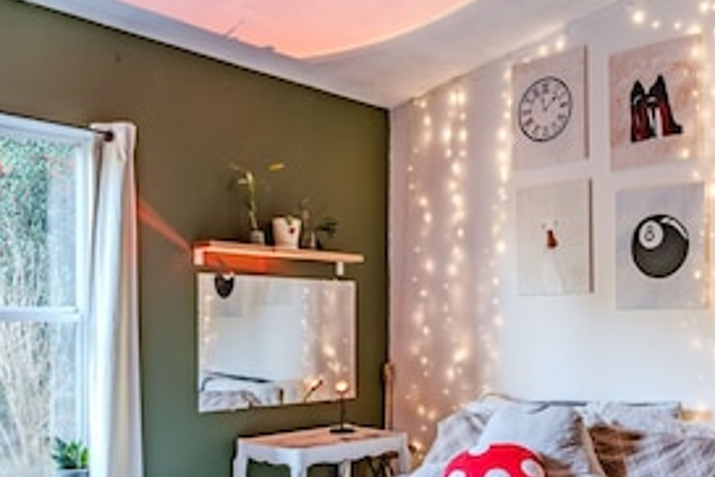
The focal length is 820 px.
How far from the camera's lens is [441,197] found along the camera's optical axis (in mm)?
4293

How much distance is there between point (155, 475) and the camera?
3.48 metres

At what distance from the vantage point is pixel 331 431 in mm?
3911

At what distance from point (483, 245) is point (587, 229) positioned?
589mm

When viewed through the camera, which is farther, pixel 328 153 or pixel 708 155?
pixel 328 153

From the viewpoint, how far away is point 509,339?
3.91 metres

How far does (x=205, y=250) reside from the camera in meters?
3.70

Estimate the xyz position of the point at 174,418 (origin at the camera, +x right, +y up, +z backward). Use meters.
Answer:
(-0.78, -0.78, -3.56)

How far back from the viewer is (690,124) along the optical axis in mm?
3371

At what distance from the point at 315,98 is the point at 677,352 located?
2.16m

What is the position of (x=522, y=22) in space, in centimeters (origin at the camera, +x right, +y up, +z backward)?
(75, 95, -378)

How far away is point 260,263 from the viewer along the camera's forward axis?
156 inches

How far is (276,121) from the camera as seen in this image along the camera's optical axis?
4.10 metres

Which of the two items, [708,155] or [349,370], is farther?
[349,370]

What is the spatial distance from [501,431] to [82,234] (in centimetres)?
183

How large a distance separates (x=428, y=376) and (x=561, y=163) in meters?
1.29

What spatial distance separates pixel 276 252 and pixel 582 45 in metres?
1.67

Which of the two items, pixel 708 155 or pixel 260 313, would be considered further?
pixel 260 313

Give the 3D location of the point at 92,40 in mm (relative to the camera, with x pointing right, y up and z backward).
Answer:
(-1020, 754, -3521)

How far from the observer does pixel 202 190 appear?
12.4 ft

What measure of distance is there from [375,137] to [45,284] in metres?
1.91
